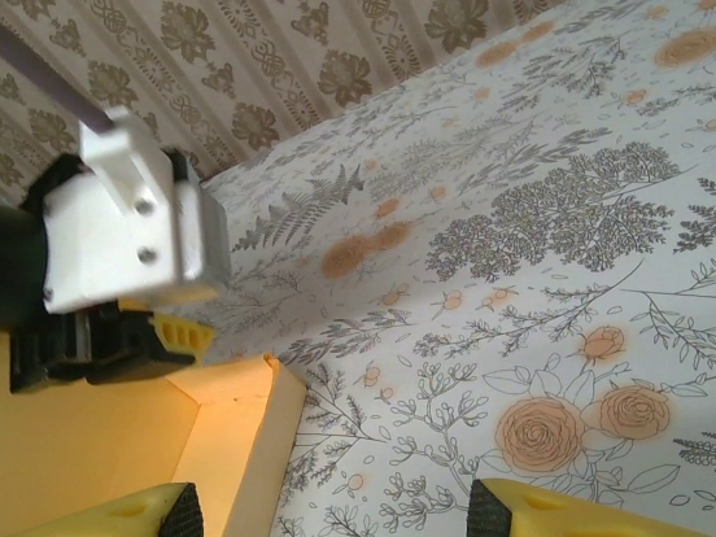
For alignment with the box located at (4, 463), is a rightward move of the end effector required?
No.
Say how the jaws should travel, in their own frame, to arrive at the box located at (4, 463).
165 mm to the left, then 106 mm down, then 129 mm forward.
